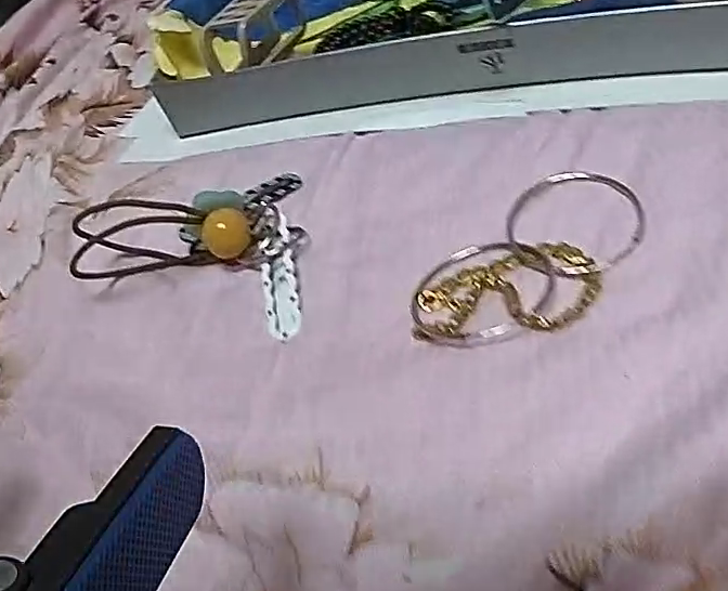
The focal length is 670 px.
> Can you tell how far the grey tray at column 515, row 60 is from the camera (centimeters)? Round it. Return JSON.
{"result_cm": 26}
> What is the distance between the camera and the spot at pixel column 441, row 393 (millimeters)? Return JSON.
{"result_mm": 184}
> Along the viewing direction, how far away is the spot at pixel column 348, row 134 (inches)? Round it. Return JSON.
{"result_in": 12}
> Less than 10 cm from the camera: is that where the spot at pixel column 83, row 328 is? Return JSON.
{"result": false}
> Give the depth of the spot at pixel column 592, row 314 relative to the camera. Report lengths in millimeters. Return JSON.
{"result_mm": 182}
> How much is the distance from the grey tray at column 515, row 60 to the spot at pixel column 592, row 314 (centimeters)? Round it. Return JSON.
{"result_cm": 13}
